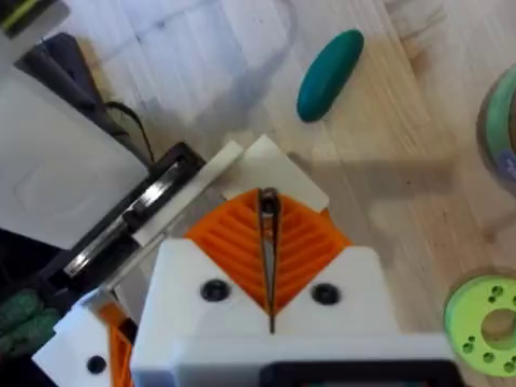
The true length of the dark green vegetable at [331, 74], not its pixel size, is 9.1 cm.
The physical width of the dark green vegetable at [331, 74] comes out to 3.4 cm.
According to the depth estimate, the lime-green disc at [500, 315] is 36.2 cm from the camera.
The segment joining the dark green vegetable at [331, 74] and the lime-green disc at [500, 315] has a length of 26.9 cm.
